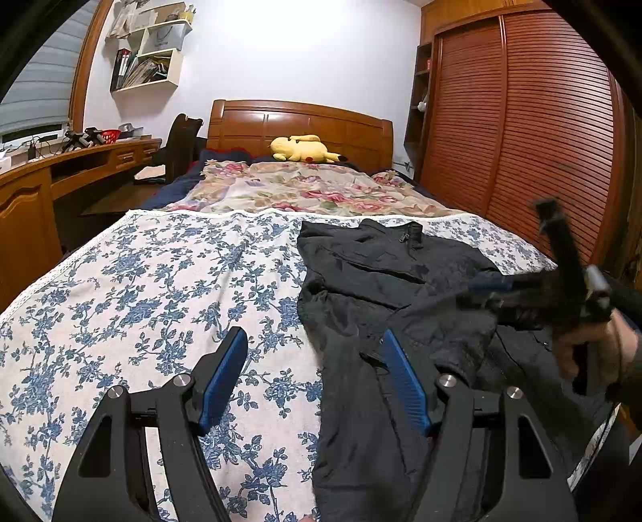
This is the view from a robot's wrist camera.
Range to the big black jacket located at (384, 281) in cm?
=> Approximately 39.6 centimeters.
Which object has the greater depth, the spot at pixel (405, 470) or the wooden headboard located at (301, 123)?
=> The wooden headboard located at (301, 123).
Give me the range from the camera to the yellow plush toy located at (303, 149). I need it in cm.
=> Approximately 146.2 centimeters.
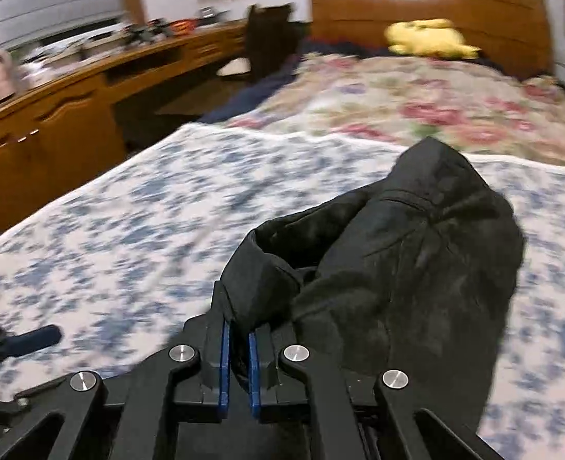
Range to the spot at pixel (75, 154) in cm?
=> Approximately 102.0 centimeters.
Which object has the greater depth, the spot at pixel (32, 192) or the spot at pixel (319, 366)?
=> The spot at pixel (32, 192).
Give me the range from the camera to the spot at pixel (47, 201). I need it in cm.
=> Approximately 95.3 centimeters.
